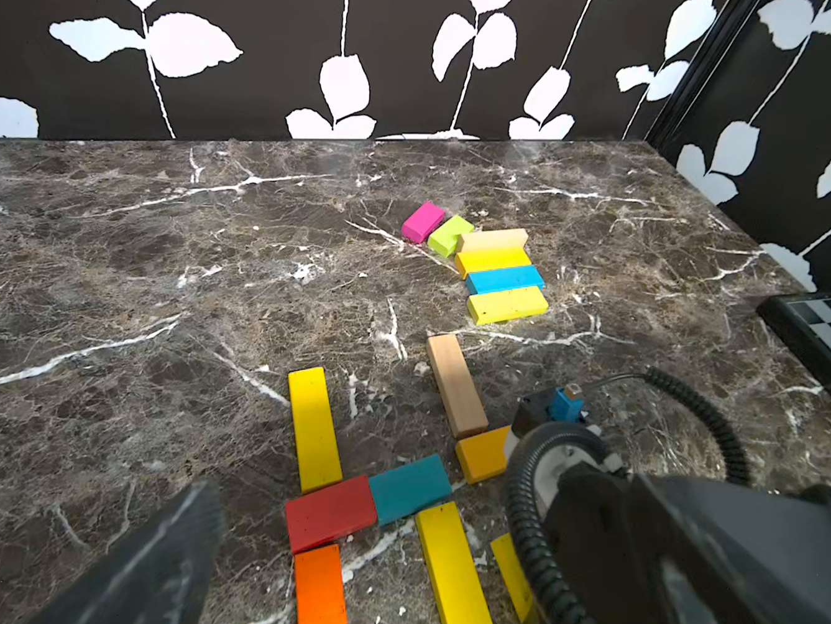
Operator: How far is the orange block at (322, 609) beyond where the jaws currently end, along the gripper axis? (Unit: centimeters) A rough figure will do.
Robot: About 8 cm.
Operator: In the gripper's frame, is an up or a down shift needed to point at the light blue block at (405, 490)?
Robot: Down.
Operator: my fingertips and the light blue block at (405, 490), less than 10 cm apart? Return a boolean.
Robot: False
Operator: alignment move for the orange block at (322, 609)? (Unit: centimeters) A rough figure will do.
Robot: Left 6 cm and down 21 cm.
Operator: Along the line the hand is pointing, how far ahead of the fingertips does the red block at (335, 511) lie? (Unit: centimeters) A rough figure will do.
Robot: About 12 cm.
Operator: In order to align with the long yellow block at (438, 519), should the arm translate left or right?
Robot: Right.
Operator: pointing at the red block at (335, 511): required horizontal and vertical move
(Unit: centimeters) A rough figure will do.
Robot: Left 6 cm and down 19 cm.
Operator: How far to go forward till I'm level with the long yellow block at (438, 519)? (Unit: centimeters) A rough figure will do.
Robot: About 13 cm.
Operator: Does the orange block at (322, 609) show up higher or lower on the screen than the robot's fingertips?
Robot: Lower.
